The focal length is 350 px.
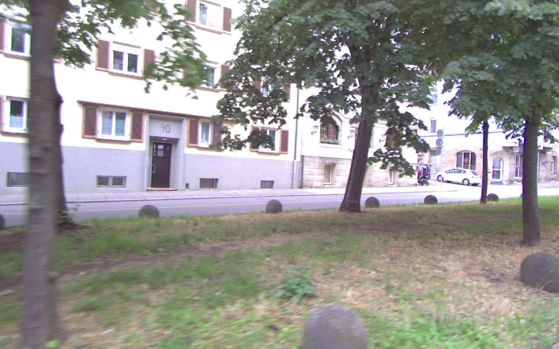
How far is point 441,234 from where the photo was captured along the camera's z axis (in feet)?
21.8

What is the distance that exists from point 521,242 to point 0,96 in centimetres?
1770

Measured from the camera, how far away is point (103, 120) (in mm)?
16106

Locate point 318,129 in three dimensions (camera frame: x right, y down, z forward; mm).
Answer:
(2464, -2772, 22656)

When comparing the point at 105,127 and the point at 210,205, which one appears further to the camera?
the point at 105,127

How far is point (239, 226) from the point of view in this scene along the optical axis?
21.2 ft

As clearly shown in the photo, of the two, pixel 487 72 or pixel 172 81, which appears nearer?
pixel 172 81

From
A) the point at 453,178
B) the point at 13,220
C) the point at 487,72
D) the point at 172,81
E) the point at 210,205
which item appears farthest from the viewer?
the point at 453,178

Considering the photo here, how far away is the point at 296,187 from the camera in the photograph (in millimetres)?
20719

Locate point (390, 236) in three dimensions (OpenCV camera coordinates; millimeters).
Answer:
(1976, 1051, 6340)

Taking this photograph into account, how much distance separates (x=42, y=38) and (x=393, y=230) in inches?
242

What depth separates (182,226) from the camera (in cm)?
639

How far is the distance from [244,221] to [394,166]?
309cm

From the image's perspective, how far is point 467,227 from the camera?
7416 millimetres

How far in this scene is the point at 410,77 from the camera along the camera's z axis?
563 cm

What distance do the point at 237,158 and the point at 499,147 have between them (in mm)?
27625

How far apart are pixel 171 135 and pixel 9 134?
263 inches

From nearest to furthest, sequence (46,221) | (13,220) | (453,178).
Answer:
(46,221) < (13,220) < (453,178)

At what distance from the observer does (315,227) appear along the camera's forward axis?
7.01 meters

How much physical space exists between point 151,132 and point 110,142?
1960 mm

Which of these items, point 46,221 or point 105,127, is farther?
point 105,127

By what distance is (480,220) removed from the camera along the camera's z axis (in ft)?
28.0

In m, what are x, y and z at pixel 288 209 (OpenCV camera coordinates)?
(0.25, 0.97, 10.30)
